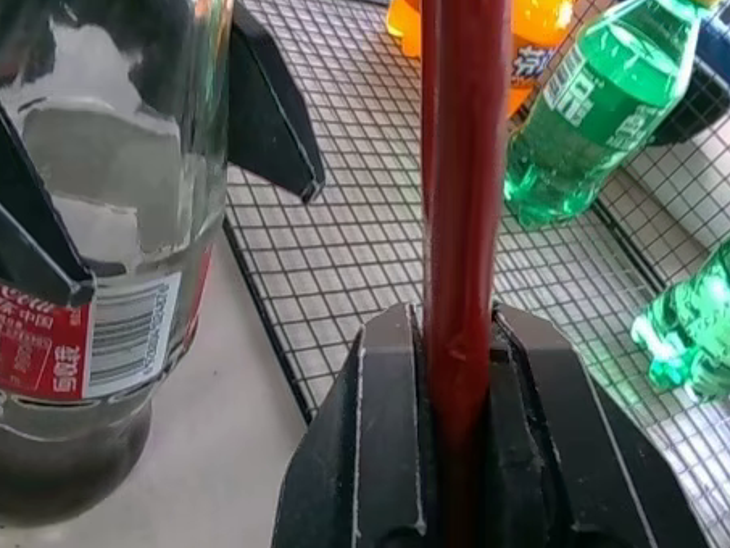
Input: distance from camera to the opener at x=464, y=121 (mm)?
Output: ~59 millimeters
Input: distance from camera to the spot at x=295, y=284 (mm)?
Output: ~255 millimeters
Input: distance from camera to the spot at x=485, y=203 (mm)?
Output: ~61 millimeters
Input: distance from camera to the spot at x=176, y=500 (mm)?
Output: ~192 millimeters
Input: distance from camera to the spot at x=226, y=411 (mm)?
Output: ~214 millimeters
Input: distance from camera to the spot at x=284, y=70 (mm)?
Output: ~131 millimeters
